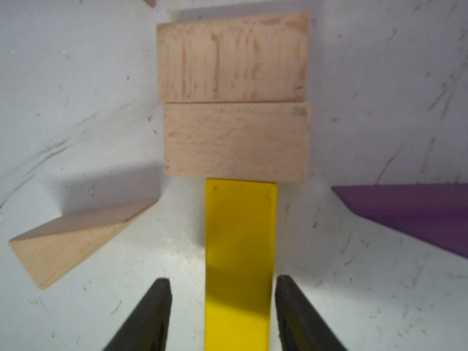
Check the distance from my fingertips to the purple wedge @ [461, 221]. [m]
0.083m
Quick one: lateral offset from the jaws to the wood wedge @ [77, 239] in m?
0.063m left
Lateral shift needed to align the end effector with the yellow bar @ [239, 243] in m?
0.007m right
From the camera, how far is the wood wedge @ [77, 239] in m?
0.098m
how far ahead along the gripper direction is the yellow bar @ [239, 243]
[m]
0.010m
